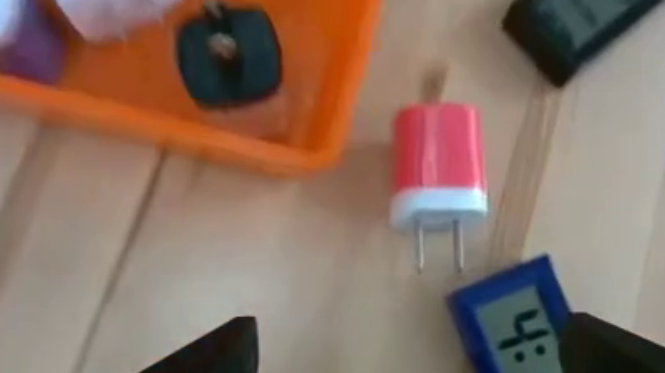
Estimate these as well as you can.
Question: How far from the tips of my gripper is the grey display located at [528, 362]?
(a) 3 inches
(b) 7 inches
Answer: a

